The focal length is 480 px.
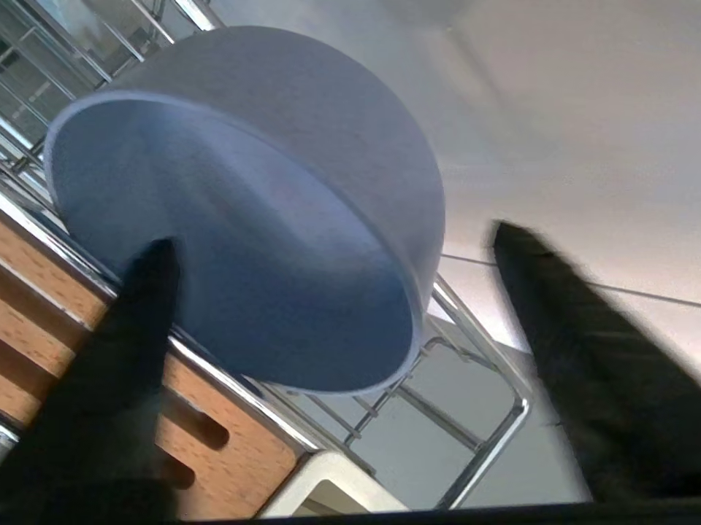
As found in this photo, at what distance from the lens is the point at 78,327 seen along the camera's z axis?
0.140 m

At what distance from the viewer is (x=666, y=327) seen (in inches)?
11.93

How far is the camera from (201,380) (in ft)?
0.510

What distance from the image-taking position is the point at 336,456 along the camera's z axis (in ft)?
0.575

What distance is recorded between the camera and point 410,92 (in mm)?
286

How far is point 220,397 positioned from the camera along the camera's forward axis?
0.159 m

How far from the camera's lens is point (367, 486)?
183mm

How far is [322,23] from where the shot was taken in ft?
0.958
